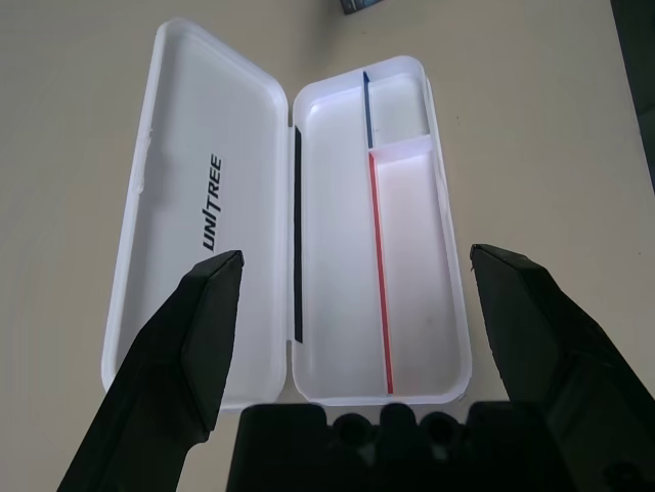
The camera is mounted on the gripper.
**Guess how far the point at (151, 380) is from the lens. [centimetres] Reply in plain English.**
Maybe 7.5 cm.

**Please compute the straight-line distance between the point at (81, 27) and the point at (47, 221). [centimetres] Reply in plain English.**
That's roughly 23.2 cm.

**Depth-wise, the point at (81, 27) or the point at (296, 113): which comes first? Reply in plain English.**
The point at (296, 113), I think.

